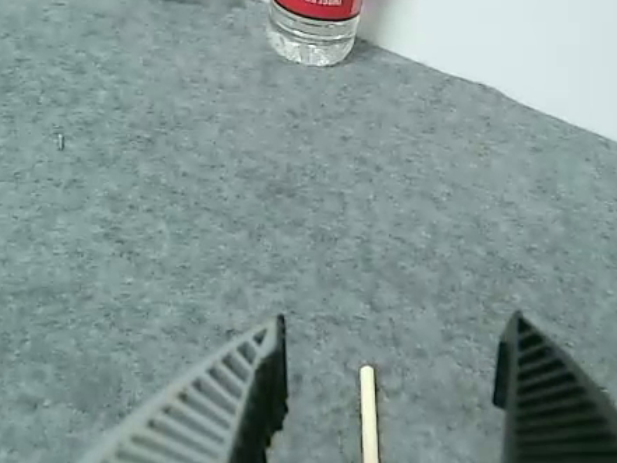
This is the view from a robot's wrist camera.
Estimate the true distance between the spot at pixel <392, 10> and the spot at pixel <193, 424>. 16 inches
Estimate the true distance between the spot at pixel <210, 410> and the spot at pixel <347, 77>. 13 inches
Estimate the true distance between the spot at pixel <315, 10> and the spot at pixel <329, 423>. 10 inches
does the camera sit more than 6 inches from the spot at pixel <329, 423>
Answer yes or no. yes
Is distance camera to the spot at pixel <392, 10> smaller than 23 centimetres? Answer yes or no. no
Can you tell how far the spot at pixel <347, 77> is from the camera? 16 inches
